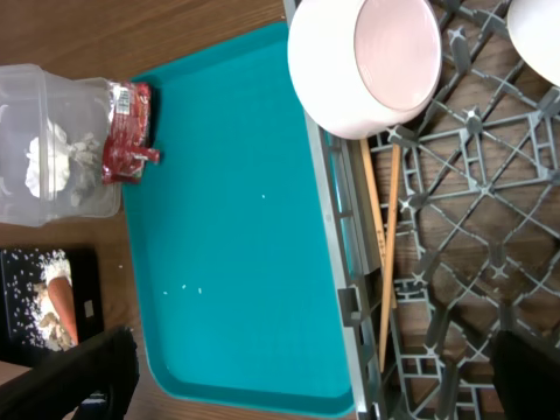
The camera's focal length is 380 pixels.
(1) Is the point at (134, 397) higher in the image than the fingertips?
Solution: No.
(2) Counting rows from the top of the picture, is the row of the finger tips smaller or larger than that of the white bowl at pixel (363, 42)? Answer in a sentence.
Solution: The row number is larger for the finger tips.
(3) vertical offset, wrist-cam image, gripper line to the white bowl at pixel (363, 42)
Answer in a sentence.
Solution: Relative to where the jaws point in the wrist view, the white bowl at pixel (363, 42) is 6.7 cm up.
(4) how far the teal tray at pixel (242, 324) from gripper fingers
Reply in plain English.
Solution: Distance from the fingertips to the teal tray at pixel (242, 324): 37.4 cm.
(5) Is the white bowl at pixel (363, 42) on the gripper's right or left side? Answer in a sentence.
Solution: Horizontally, the white bowl at pixel (363, 42) is offset from the gripper to the right.
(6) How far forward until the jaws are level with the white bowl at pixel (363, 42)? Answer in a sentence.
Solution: Ignoring sideways offset, the white bowl at pixel (363, 42) is ahead of the fingertips along the gripper's pointing direction by 18.6 cm.
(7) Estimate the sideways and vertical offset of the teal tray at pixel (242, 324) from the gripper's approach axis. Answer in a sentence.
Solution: To line the gripper up with the teal tray at pixel (242, 324) in its own frame, it should move 8.7 cm left and 23.8 cm down.
